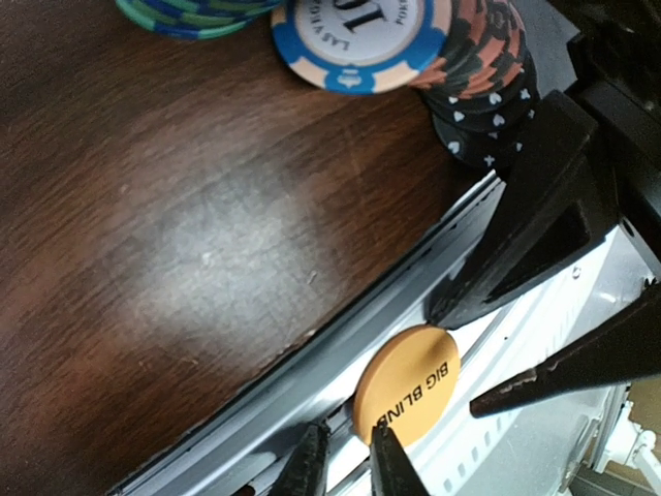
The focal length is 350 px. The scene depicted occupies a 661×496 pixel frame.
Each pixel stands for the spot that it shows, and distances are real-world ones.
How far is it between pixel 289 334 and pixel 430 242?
55 millimetres

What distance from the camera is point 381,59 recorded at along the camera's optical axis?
0.205 feet

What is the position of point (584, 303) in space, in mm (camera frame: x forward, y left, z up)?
(213, -180, -33)

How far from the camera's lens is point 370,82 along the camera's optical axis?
0.066 metres

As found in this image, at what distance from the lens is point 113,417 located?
61 millimetres

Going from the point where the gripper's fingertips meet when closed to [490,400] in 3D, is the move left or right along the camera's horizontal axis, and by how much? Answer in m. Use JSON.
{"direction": "right", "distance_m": 0.040}

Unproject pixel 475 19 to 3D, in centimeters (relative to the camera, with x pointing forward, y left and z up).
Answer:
(6.0, -2.9, 5.2)

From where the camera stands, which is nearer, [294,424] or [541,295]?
[294,424]

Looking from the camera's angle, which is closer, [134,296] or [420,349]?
[134,296]

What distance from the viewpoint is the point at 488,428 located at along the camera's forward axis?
15.6 cm

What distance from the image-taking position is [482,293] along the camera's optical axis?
10.3 cm

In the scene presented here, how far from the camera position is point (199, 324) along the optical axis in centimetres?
7.1

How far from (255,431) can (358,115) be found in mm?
88

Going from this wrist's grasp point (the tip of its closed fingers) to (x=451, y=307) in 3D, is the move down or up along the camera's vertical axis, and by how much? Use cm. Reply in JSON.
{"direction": "up", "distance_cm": 3.7}

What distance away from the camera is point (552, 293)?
170mm

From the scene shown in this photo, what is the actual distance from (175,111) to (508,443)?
0.236 meters

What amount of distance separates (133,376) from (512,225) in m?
0.100

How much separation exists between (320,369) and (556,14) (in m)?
0.210

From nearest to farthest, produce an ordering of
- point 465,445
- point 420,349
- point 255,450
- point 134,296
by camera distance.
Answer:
point 134,296 → point 255,450 → point 420,349 → point 465,445

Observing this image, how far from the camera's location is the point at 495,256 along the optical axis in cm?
9.3

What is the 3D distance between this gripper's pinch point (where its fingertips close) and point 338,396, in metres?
0.012

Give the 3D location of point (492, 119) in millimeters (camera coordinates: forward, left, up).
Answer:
(91, -45, 41)

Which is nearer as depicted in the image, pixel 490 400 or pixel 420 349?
pixel 490 400

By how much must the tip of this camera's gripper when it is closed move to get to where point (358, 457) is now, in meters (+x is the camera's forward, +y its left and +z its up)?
(-0.022, -0.003, 0.006)

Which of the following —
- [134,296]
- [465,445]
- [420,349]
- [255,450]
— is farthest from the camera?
[465,445]

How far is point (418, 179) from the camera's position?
10.0 cm

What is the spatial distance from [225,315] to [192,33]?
6.1cm
